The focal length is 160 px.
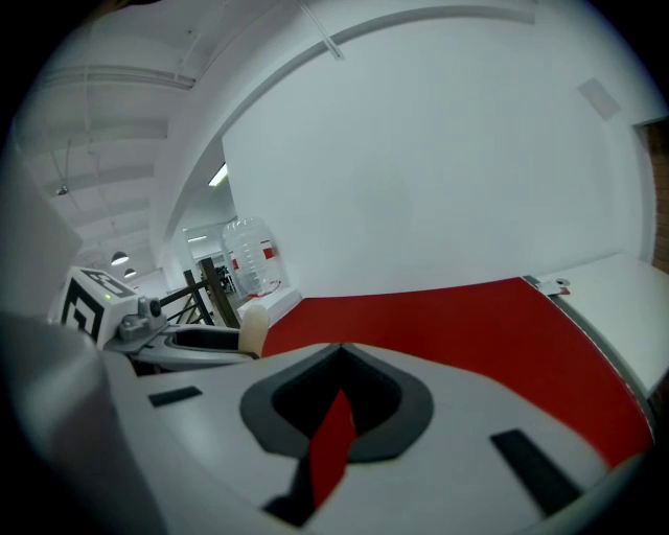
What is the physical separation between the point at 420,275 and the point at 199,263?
2.255 meters

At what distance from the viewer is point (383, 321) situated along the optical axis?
560 mm

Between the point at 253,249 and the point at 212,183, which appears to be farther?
the point at 212,183

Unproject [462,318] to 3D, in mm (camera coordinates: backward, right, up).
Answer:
(-427, 416, -176)

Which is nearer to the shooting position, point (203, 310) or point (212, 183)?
point (203, 310)

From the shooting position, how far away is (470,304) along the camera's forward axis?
46.5 centimetres

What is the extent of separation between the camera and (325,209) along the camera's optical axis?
733 millimetres

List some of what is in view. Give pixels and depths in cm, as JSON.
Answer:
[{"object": "soap", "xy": [253, 325], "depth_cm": 13.2}]

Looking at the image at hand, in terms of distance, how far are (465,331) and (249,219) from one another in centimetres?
104.0

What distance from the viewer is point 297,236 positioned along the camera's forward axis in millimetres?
841

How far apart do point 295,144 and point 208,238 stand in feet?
13.932

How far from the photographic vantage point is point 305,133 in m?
0.641

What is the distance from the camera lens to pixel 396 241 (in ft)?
2.148

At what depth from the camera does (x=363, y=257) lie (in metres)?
0.736

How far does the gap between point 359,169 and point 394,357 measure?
0.709 metres

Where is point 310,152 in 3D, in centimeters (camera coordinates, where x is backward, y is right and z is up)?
(-66.5, -12.4, 54.7)

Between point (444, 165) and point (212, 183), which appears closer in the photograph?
point (444, 165)

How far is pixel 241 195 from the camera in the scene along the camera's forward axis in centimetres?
92.1
